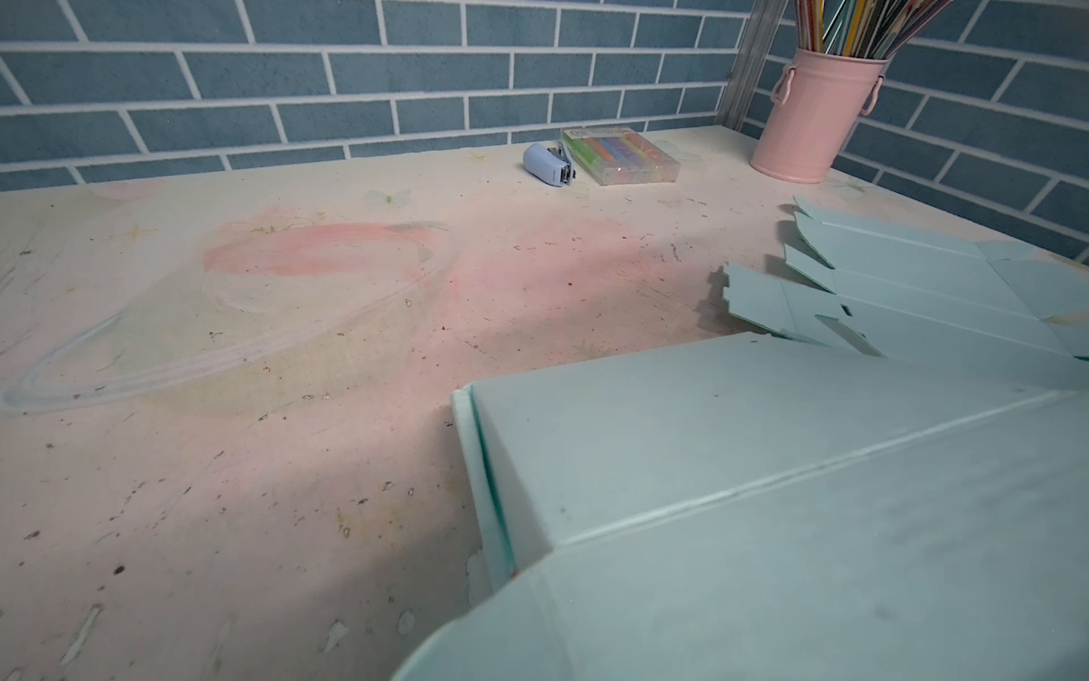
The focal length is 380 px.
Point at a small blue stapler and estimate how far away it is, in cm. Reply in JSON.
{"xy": [550, 164], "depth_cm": 41.3}
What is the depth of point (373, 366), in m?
0.220
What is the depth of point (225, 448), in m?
0.180
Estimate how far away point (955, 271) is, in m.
0.346
